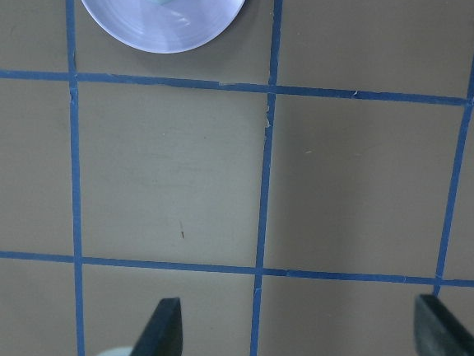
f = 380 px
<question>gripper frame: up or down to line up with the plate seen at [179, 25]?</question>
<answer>up</answer>
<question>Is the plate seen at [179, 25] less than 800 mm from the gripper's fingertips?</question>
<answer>yes</answer>
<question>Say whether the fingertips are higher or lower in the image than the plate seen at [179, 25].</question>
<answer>lower</answer>
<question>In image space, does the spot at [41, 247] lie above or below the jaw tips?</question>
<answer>above</answer>
